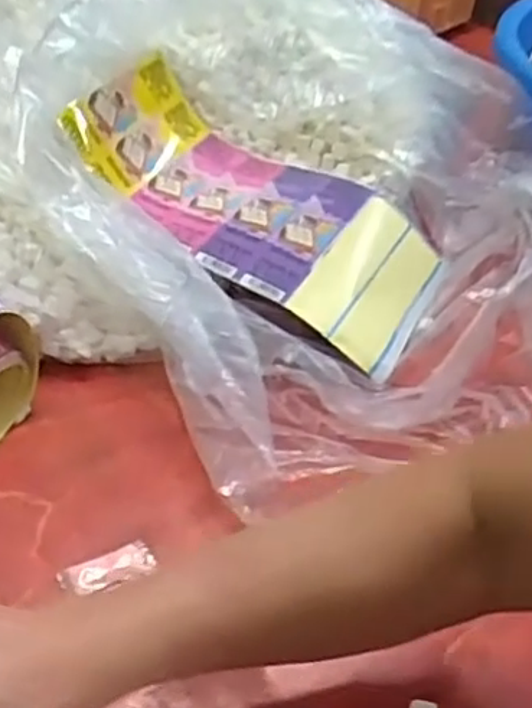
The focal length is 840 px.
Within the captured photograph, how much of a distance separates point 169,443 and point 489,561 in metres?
0.256

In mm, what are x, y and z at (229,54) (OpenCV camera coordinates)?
(-35, -268, 782)

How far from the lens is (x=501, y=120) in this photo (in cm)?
79.4

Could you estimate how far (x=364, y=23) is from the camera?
781 millimetres

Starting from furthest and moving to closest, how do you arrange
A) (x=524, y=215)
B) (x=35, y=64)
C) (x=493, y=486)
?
(x=524, y=215), (x=35, y=64), (x=493, y=486)

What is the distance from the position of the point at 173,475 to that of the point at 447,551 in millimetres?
225

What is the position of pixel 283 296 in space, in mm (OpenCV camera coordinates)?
(11, -40, 615)

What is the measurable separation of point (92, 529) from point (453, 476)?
23.7 cm

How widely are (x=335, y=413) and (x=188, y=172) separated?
0.856ft

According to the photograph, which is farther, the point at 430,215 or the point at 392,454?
the point at 430,215

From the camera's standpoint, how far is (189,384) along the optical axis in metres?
0.537

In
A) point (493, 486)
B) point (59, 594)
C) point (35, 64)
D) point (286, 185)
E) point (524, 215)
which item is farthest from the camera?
point (286, 185)

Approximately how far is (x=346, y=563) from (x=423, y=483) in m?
0.048

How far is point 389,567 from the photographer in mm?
357

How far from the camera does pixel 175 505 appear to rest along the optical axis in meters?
0.528

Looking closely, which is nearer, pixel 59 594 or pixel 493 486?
pixel 493 486

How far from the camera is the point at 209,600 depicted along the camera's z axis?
343 mm

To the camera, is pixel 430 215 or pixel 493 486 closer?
pixel 493 486

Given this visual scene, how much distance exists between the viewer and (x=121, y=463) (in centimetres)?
54.8

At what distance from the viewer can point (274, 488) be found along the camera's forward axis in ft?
1.704

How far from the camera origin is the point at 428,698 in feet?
1.470

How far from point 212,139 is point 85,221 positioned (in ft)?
0.799

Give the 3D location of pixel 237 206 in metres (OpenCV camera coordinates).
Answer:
(-0.025, -0.117, 0.688)
